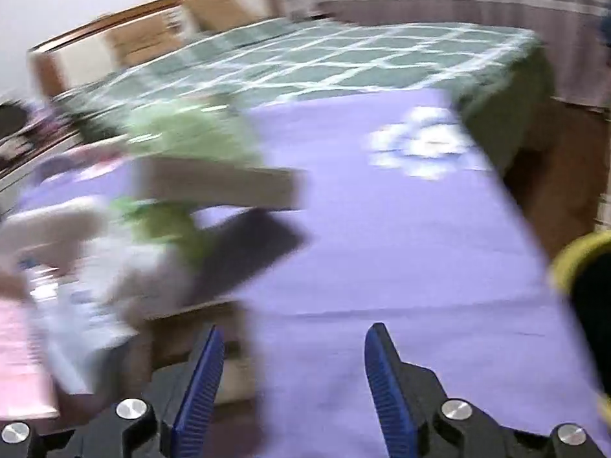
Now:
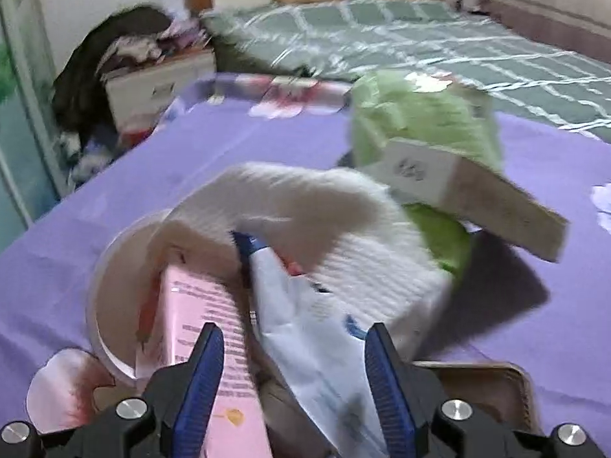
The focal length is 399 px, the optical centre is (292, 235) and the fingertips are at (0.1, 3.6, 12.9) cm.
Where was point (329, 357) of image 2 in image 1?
[79, 326]
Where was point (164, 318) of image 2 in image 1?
out of view
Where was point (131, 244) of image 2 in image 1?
out of view
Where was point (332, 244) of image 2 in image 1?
[80, 249]
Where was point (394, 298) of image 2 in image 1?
[113, 272]
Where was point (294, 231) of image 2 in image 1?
[55, 248]
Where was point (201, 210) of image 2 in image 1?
out of view
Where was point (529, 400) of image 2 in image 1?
[243, 326]
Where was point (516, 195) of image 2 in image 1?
[223, 167]
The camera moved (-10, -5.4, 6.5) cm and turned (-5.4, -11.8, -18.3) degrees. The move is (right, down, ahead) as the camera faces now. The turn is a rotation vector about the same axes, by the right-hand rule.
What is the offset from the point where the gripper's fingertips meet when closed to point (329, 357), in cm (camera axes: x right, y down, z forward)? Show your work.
In image 1: (79, 326)
Lens distortion: too large to triangulate
Estimated depth ≈ 14.5 cm
Right of the camera ≈ 1.4 cm
Down from the camera ≈ 4.6 cm
From the fingertips = (right, down, depth) − fingertips = (1.4, 4.6, 14.5) − (0.1, 3.6, 12.9) = (1.3, 1.0, 1.6) cm
Between the fingers? maybe
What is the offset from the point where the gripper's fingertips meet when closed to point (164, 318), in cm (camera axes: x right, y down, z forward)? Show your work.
In image 1: out of view, so can't triangulate
Estimated depth ≈ 15.7 cm
Right of the camera ≈ -5.3 cm
Down from the camera ≈ 3.4 cm
From the fingertips = (right, down, depth) − fingertips = (-5.3, 3.4, 15.7) − (0.1, 3.6, 12.9) = (-5.4, -0.2, 2.8) cm
Between the fingers? no
